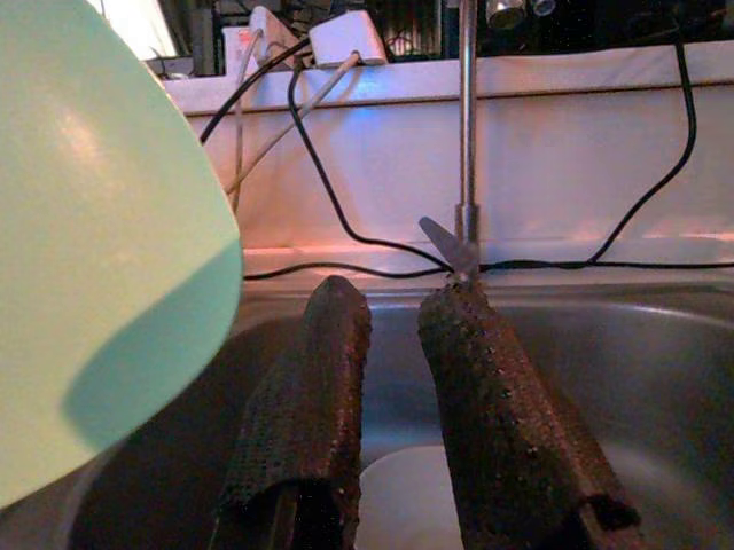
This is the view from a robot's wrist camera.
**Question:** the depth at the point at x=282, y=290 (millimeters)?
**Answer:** The z-distance from the camera to the point at x=282, y=290 is 510mm.

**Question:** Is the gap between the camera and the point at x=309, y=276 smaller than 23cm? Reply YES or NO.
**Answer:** NO

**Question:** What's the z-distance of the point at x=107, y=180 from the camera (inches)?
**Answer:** In camera coordinates, the point at x=107, y=180 has a depth of 8.3in.

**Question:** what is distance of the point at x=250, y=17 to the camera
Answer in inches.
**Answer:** The depth of the point at x=250, y=17 is 21.3in.

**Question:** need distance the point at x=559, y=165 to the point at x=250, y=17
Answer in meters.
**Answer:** The segment joining the point at x=559, y=165 and the point at x=250, y=17 has a length of 0.398m.

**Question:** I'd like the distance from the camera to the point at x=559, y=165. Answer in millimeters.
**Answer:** Measured from the camera, the point at x=559, y=165 is 513mm away.

